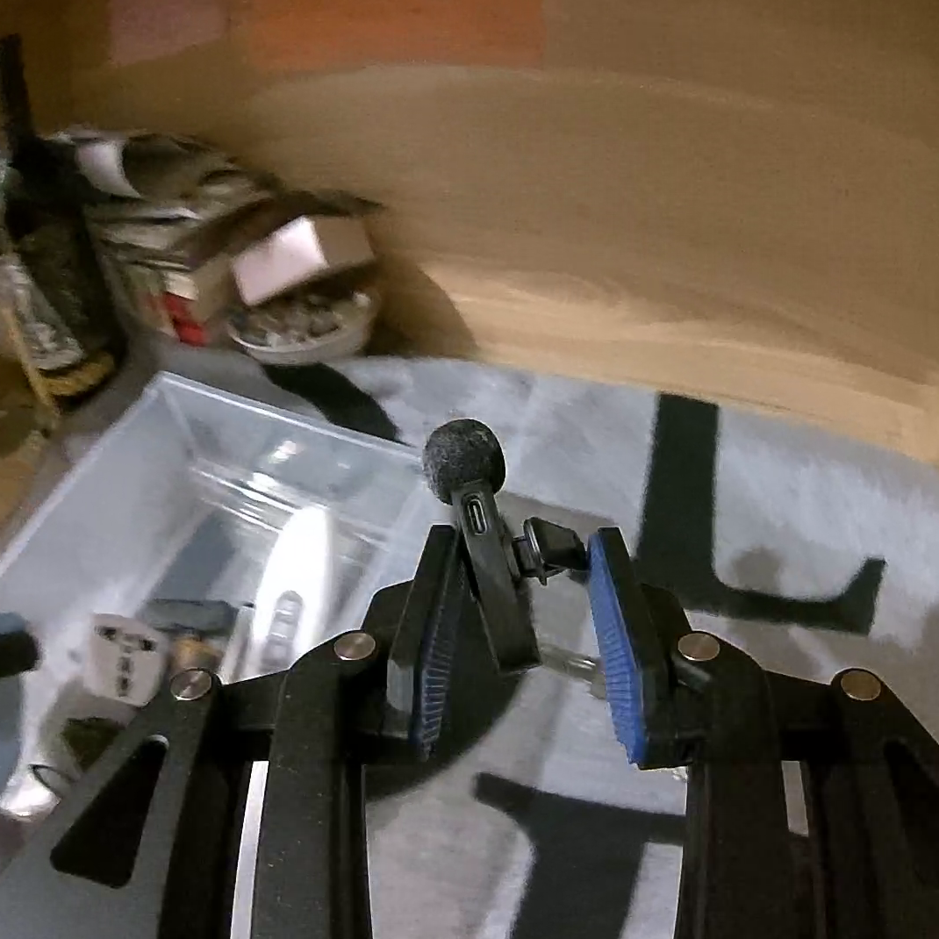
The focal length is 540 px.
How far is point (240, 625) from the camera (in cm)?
20.6
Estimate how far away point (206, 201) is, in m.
0.292
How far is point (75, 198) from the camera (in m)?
0.234
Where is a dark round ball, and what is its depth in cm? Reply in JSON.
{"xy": [463, 451], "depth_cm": 12.9}
